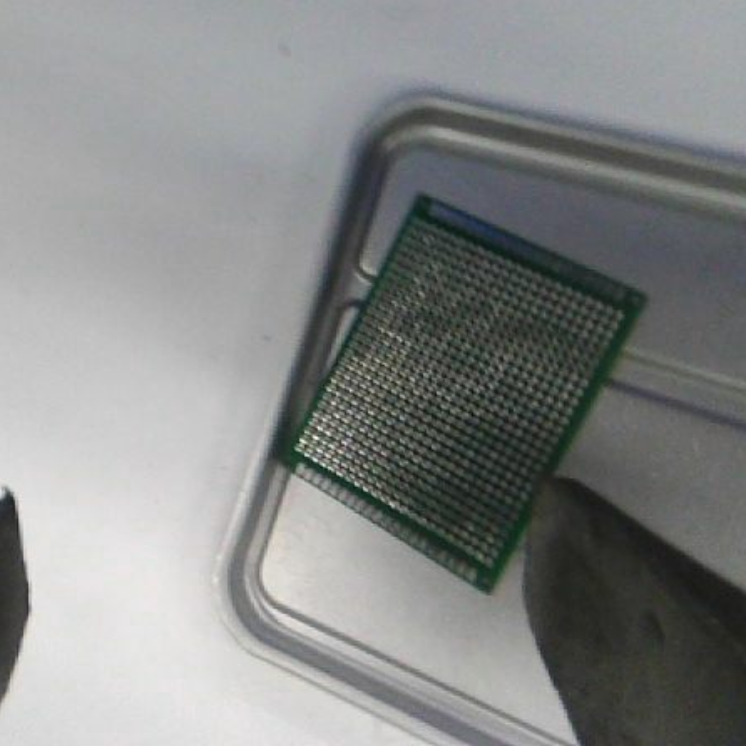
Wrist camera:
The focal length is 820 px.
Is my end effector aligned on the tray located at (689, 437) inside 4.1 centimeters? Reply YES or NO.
NO
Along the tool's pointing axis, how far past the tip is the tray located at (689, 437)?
6.3 centimeters
